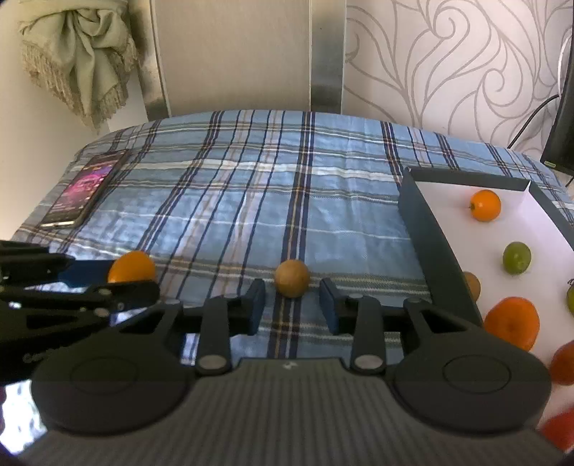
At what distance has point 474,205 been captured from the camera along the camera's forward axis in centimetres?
20.8

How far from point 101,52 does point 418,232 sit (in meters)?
0.55

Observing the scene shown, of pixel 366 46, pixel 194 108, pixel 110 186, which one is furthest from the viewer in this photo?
pixel 194 108

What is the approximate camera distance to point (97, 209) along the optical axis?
0.24 metres

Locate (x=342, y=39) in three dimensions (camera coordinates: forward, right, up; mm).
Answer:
(338, 80, 279)

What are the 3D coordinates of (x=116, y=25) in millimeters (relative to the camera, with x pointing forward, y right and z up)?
(290, -303, 339)

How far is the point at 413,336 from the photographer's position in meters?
0.07

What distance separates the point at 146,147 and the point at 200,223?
21.0cm

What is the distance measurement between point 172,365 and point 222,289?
123 mm

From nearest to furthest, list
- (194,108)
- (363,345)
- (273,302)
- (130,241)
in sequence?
1. (363,345)
2. (273,302)
3. (130,241)
4. (194,108)

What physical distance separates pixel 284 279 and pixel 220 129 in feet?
0.83

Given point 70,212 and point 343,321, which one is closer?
point 343,321

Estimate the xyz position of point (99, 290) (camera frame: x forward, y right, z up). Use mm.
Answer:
(113, -103, -38)

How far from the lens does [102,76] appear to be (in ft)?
1.11

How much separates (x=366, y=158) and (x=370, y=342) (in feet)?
0.86

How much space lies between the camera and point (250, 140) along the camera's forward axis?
12.73 inches

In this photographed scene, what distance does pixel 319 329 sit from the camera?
149 millimetres

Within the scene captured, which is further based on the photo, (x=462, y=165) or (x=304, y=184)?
(x=462, y=165)

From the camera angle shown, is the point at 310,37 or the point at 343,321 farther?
the point at 310,37

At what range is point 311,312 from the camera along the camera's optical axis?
158 mm

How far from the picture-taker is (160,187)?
0.870 feet

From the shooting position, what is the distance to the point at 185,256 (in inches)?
7.62
